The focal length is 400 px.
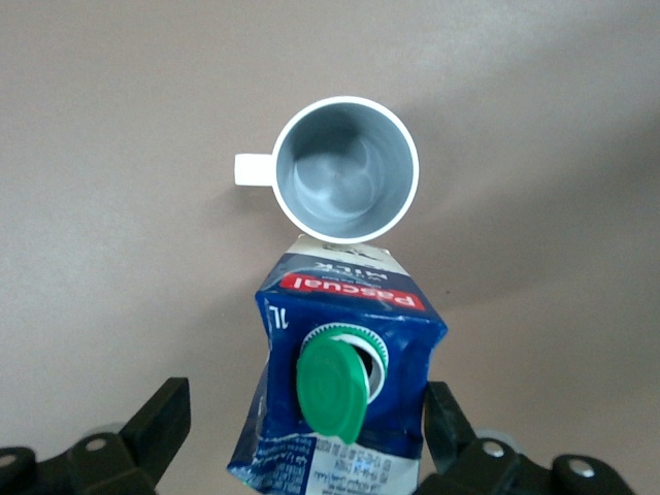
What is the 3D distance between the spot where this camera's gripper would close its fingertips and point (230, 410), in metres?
0.216

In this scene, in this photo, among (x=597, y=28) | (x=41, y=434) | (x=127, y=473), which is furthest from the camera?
(x=41, y=434)

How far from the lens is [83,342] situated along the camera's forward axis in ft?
1.103

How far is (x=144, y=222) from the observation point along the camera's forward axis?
1.050 feet

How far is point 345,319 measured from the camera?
0.452ft

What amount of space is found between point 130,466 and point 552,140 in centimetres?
34.4

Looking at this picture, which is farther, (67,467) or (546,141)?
(546,141)

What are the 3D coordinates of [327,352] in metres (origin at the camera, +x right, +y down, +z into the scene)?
(-0.002, 0.033, 0.130)

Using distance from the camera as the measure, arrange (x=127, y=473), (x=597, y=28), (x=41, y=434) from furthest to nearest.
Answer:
1. (x=41, y=434)
2. (x=597, y=28)
3. (x=127, y=473)

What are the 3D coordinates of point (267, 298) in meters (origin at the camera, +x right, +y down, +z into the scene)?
(-0.023, 0.016, 0.138)

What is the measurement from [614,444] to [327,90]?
0.403 m

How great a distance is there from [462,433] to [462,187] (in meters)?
0.240

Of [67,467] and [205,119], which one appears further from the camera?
[205,119]

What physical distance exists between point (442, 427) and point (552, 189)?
0.871 feet

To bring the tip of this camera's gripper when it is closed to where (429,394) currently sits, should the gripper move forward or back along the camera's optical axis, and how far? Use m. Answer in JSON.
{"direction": "back", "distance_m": 0.022}

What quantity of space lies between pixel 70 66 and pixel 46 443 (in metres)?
0.320

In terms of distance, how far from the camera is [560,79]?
0.309m

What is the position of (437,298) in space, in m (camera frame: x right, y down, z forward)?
(0.088, 0.039, 0.336)

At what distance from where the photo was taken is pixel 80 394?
344mm

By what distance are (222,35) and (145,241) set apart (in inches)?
6.72

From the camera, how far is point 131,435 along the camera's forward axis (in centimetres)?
11.4

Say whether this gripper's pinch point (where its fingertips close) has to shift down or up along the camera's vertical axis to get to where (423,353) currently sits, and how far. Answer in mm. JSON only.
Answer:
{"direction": "up", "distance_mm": 26}

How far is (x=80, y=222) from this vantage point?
319 millimetres

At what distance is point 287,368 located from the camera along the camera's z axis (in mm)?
141

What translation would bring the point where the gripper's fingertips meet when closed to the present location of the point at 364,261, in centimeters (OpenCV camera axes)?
(2.7, -5.7, 4.7)

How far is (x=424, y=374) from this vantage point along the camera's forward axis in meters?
0.143

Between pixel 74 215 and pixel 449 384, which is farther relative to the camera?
pixel 449 384
